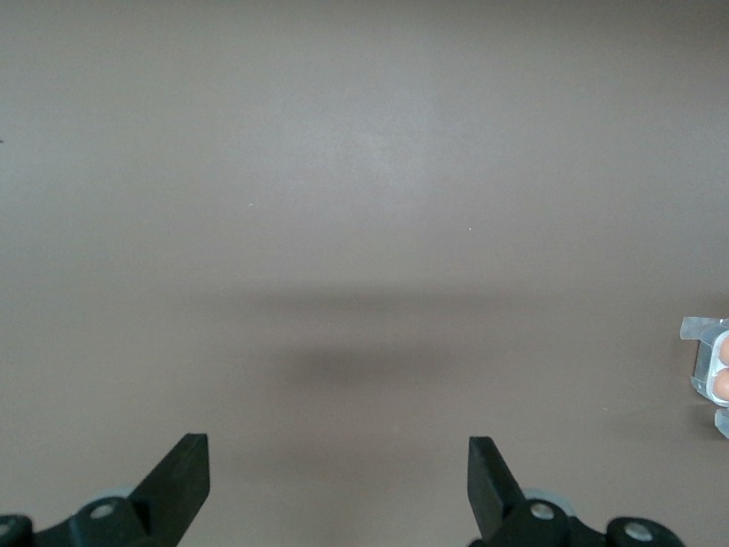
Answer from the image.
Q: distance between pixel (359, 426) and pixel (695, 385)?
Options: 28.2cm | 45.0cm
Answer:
45.0cm
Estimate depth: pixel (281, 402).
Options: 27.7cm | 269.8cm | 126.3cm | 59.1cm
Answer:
59.1cm
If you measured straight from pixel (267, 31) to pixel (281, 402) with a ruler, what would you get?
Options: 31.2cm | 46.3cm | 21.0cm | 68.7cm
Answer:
46.3cm
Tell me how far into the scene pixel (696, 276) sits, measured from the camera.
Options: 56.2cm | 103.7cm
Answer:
56.2cm
